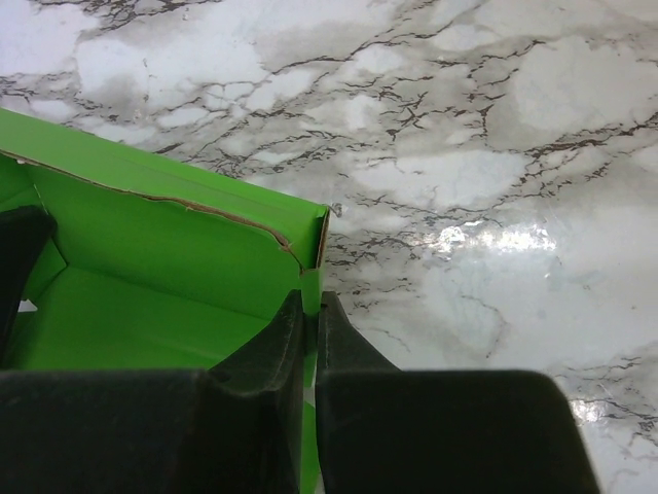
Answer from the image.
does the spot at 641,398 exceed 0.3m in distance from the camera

No.

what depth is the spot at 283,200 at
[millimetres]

In this image, the depth of the spot at 283,200 is roughly 121mm.

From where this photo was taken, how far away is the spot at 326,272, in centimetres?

The distance between the lens and the spot at 326,272 is 18.1cm.

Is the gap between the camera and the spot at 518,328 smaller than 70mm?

No.

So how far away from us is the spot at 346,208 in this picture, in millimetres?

From the viewpoint of this photo, the spot at 346,208 is 182mm away.

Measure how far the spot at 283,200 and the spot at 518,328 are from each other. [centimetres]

Taking depth into account, the spot at 283,200 and the spot at 518,328 are 11.9cm apart.

